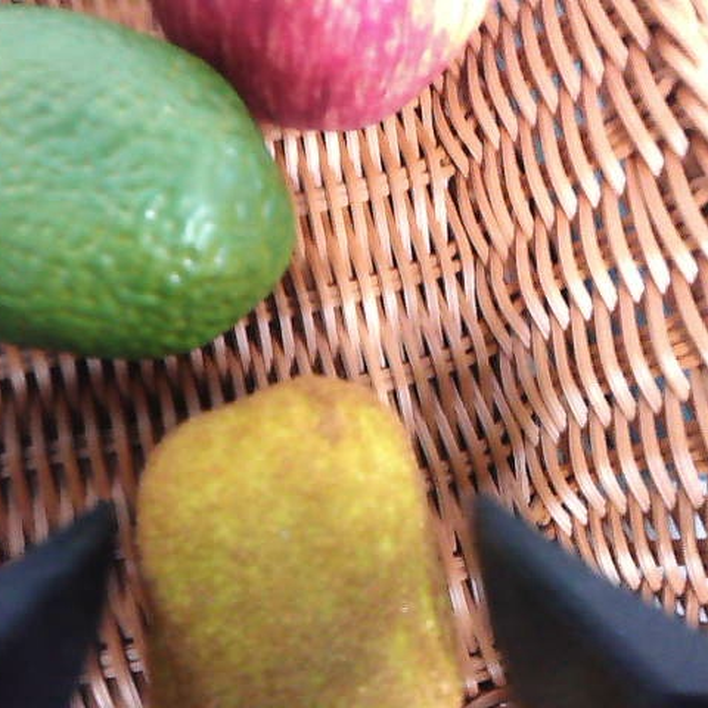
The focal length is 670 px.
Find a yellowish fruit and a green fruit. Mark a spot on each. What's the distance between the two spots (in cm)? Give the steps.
Yellowish fruit: pixel (294, 545), depth ≈ 10.0 cm
Green fruit: pixel (47, 179), depth ≈ 10.1 cm
Offset across the image ≈ 6.6 cm
Depth offset = 10.1 - 10.0 = 0.1 cm
Total distance = sqrt(offset across the image^2 + depth offset^2) = sqrt(6.6^2 + 0.1^2) = 6.6 cm
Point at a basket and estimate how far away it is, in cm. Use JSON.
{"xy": [581, 295], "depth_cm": 14.1}
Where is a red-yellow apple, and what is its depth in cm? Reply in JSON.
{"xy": [322, 52], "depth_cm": 11.4}
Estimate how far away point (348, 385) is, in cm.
11.5
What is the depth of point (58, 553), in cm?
9.9
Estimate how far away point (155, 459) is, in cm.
10.9
